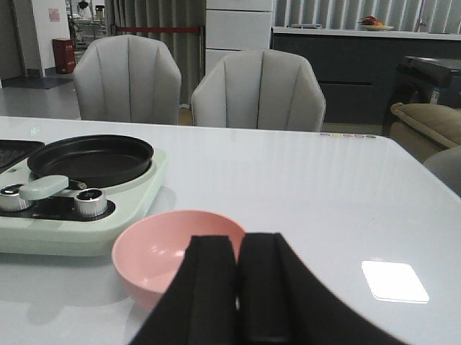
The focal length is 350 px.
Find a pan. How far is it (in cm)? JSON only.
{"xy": [101, 161], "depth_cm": 53.5}
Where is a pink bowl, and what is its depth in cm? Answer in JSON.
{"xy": [148, 251], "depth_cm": 37.4}
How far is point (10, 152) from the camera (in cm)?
56.9
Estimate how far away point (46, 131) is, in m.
0.836
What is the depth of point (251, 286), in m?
0.088
